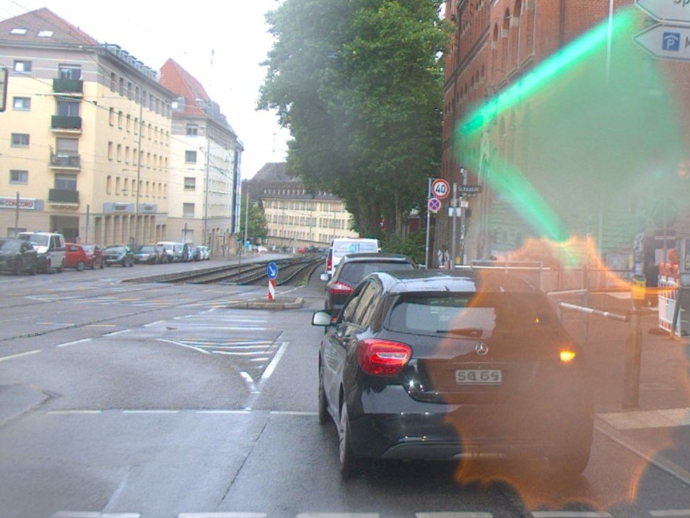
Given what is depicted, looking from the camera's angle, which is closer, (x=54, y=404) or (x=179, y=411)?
(x=179, y=411)

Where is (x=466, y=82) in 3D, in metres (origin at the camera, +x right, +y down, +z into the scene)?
(7.69, -10.66, 73.64)

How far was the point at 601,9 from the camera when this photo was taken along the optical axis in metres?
37.1

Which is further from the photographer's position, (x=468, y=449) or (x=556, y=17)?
(x=556, y=17)

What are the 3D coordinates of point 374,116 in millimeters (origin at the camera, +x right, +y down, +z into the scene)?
(1518, -6920, 59669)

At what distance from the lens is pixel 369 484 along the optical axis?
7.66 meters

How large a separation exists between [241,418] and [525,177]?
30631 millimetres

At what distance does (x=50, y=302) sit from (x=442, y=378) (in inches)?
971

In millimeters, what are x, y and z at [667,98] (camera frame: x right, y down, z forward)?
(10541, -5018, 37243)

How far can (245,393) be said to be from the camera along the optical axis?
1301cm

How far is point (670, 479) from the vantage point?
8097 millimetres

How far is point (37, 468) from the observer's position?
28.5ft

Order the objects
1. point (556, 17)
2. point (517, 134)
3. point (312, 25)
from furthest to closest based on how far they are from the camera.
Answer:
point (312, 25) → point (517, 134) → point (556, 17)

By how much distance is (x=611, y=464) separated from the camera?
826cm

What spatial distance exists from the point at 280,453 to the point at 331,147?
225 ft

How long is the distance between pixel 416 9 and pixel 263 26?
14422 mm

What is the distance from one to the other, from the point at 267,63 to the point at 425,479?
216ft

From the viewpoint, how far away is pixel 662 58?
11.3 meters

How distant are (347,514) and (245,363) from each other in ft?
29.4

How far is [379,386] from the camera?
749 cm

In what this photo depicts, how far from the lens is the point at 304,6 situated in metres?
63.3

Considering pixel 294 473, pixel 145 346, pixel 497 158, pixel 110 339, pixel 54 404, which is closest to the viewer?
pixel 294 473

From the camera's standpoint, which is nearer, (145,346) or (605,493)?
(605,493)
